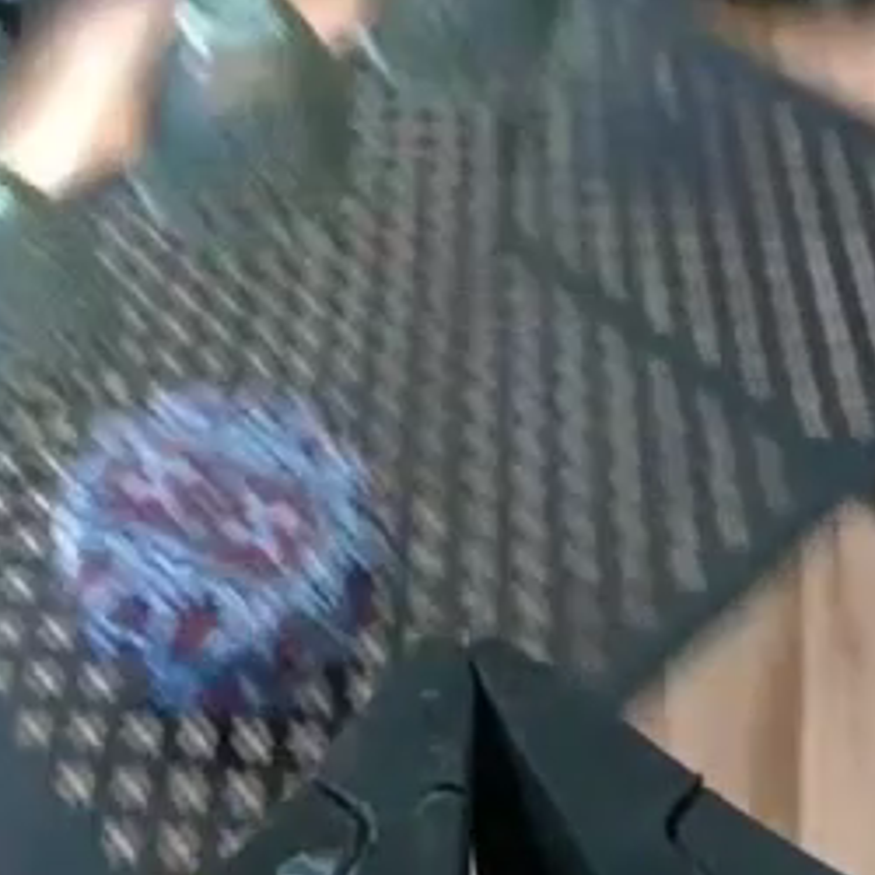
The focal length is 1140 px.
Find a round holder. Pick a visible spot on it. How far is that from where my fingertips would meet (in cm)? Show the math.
Where the fingertips would meet: at (470, 718), depth ≈ 11.0 cm
Round holder: at (222, 544), depth ≈ 20.8 cm
Forward = object depth − fingertip depth = 20.8 − 11.0 = 9.8 cm
Right of the fingertips ≈ -3.6 cm
Down from the fingertips ≈ -1.5 cm
Straight-line distance = √(forward² + right² + down²) = √(9.8² + (-3.6)² + (-1.5)²) = 10.5 cm
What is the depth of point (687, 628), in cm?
24.8
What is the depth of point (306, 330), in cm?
30.2
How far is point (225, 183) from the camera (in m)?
0.308
